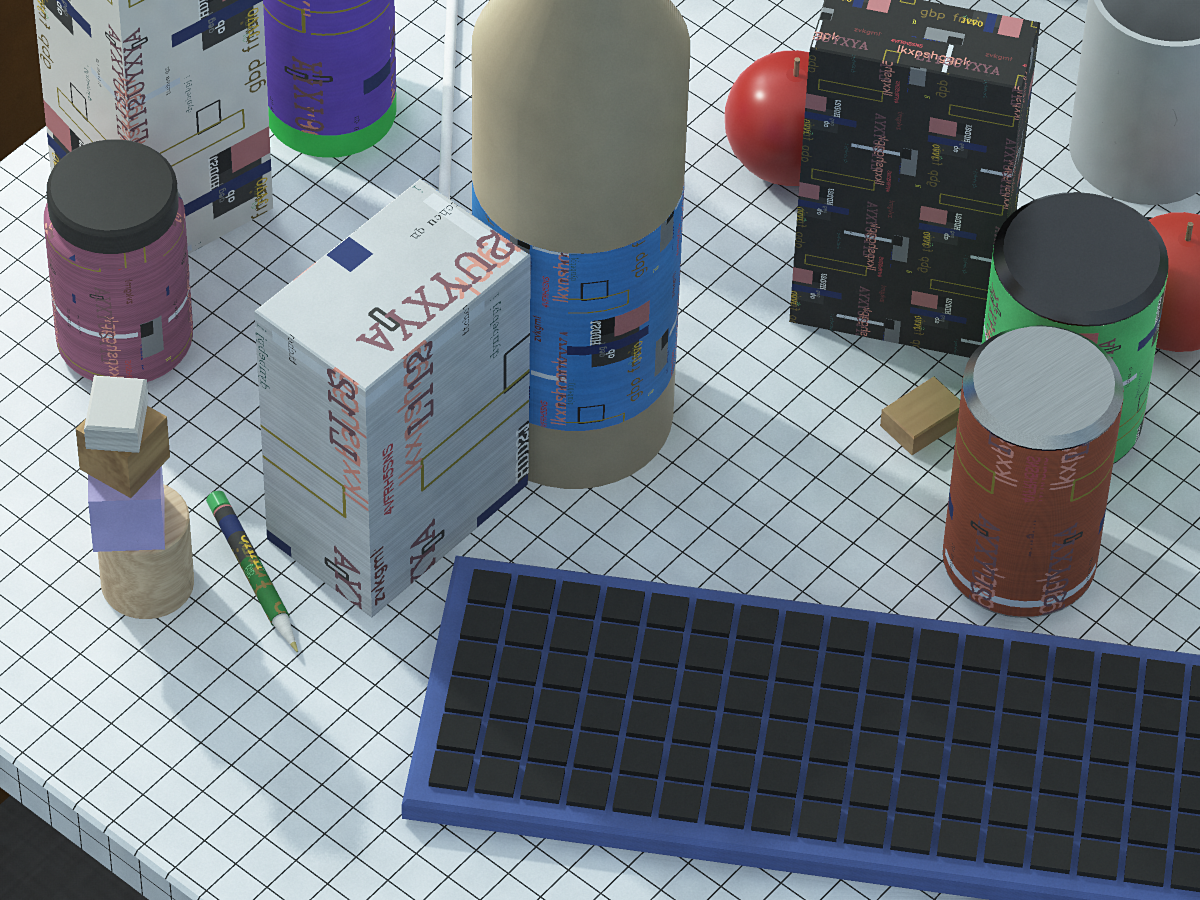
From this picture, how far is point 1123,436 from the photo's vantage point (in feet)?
7.050

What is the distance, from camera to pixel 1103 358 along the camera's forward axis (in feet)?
6.705

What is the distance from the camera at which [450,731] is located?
80.68 inches

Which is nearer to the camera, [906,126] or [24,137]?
[906,126]

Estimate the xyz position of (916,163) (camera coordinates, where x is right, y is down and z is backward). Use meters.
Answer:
(0.134, -0.121, -2.112)

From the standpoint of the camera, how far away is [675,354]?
2.138 m

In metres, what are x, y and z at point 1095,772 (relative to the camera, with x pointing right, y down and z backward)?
(0.203, 0.132, -2.042)

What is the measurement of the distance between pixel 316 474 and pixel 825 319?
0.269 metres

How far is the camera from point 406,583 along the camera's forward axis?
211.3cm

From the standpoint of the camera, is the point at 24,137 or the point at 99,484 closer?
the point at 99,484

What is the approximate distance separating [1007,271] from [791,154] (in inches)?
6.73

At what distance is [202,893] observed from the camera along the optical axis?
201.8 centimetres

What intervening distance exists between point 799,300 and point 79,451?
346mm

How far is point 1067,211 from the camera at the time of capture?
2110mm

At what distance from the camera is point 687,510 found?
84.46 inches

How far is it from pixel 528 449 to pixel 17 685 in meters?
0.240
